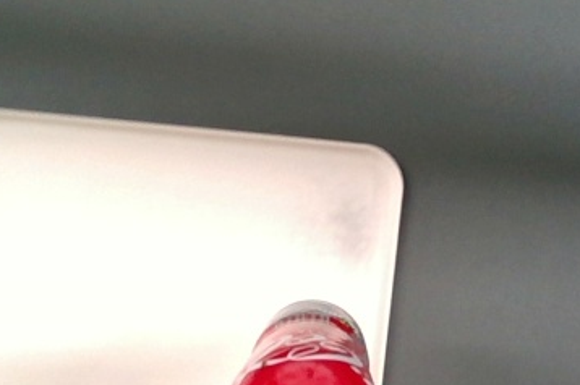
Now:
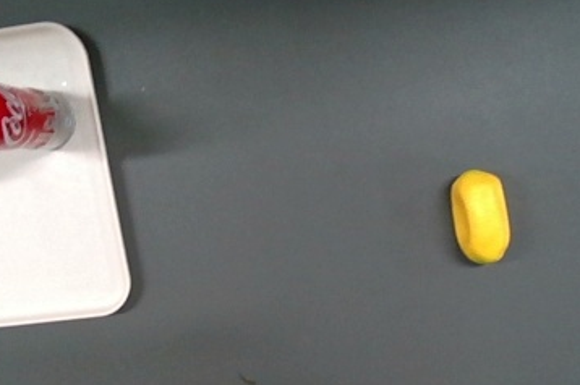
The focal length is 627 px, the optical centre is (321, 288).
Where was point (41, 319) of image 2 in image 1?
out of view
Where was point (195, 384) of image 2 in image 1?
out of view
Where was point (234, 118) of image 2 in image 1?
[533, 286]
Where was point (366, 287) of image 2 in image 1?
out of view
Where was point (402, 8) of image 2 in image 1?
out of view
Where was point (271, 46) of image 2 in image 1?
out of view
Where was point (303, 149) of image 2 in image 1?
out of view
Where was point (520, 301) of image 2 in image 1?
out of view
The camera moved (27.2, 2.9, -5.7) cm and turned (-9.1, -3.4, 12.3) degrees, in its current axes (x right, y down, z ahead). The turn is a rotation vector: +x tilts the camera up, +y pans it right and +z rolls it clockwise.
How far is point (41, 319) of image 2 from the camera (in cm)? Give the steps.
Same point in image 1: out of view, so can't triangulate
Depth by eye: about 60.4 cm
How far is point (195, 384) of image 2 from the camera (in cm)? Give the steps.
Same point in image 1: out of view, so can't triangulate
Depth by eye: about 61.3 cm
